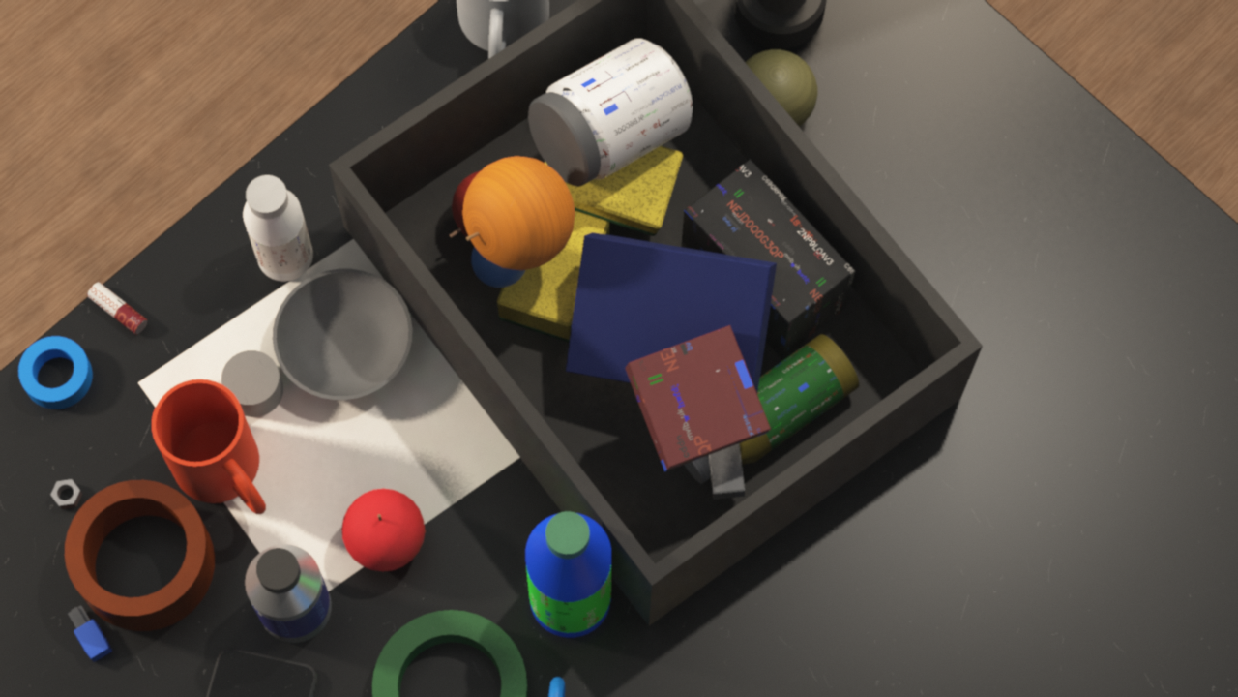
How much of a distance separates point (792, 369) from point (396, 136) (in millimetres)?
344

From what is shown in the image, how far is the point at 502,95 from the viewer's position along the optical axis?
197.4cm

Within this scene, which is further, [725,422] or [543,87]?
[543,87]

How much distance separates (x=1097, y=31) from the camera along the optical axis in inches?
119.51

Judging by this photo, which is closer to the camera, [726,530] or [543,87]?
[726,530]

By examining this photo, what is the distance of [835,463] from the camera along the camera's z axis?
185.8 centimetres

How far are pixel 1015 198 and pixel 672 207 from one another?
0.891 ft

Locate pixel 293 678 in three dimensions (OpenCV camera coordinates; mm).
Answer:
(-240, 242, 1883)

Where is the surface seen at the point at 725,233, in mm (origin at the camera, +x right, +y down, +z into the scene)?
(80, -86, 1926)

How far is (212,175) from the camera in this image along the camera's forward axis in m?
2.96

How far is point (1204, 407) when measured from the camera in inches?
77.47

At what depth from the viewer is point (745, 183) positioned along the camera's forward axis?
194.0cm

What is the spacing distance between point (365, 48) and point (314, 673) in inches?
50.54

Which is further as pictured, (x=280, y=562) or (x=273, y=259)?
(x=273, y=259)

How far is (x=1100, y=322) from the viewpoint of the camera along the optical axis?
1.99 m

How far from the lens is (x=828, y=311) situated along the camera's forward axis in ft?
6.42

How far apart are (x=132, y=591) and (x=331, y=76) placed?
120.5cm

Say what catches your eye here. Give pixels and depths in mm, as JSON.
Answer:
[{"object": "box", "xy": [780, 239], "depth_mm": 1924}, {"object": "mug", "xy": [205, 436], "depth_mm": 1950}]
